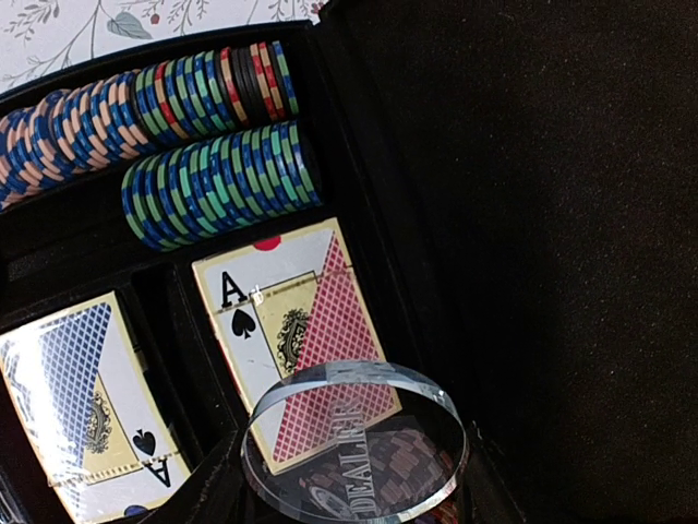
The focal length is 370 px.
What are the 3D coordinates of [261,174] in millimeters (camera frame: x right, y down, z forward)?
(-34, -32, 136)

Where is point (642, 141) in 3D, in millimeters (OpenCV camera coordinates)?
(95, -38, 91)

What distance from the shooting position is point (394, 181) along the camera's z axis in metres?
0.157

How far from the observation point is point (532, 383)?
14.3cm

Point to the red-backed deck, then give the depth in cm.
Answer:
(293, 329), 14.7 cm

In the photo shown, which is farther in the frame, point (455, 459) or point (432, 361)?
point (432, 361)

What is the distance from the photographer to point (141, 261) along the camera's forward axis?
0.433 ft

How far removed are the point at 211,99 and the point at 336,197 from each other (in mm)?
68

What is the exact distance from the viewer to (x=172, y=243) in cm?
13.3

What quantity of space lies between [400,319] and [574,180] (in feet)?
0.297

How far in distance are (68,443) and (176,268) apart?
0.294 ft

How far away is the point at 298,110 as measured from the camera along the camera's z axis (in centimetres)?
15.5

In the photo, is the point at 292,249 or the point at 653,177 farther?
the point at 292,249

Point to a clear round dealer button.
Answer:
(354, 448)

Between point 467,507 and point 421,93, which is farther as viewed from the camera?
point 421,93

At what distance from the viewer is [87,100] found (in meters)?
0.115

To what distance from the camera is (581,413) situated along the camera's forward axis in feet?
0.419

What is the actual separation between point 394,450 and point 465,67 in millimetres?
134

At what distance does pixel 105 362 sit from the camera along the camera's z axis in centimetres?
12.0
